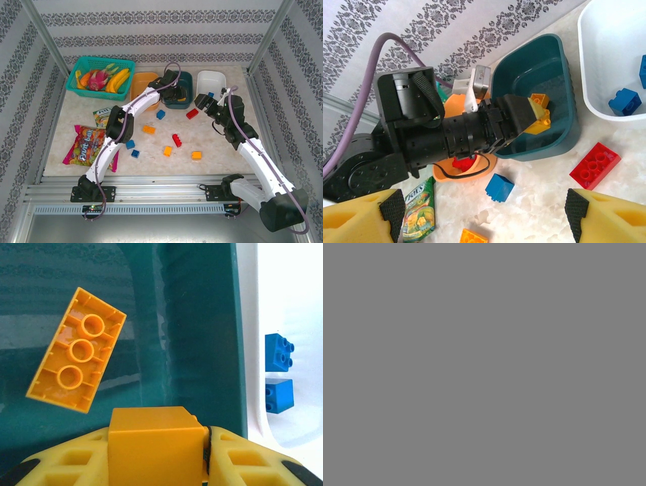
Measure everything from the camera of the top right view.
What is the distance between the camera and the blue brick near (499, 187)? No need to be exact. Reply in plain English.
Maybe 14 in.
